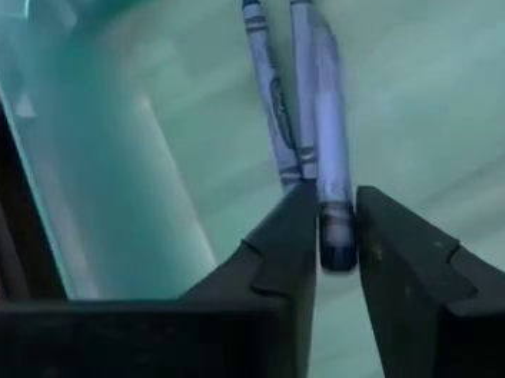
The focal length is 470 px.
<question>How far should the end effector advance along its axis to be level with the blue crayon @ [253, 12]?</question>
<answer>9.2 cm</answer>
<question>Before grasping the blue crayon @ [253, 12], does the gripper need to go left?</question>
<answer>yep</answer>
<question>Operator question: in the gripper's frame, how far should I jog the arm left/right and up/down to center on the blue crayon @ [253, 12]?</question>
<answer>left: 2.7 cm, then up: 3.4 cm</answer>
